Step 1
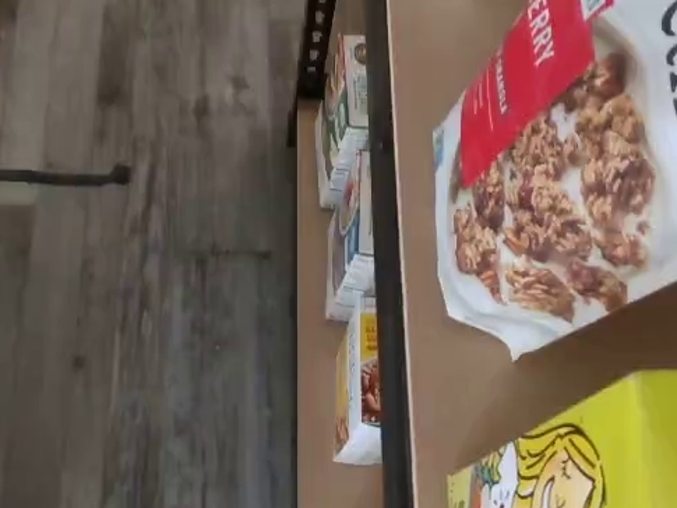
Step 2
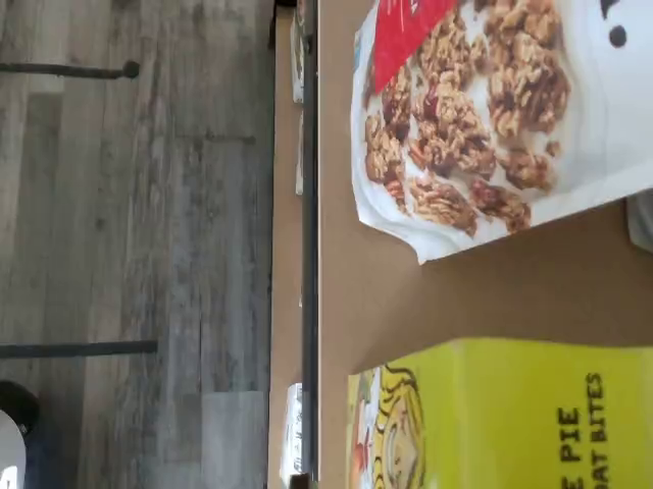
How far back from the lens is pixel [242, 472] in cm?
~93 centimeters

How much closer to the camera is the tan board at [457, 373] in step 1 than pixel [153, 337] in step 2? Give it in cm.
60 centimeters

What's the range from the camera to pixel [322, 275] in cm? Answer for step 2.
~27 centimeters

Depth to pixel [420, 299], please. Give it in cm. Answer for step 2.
~27 centimeters

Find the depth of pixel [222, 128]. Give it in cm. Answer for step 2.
~105 centimeters

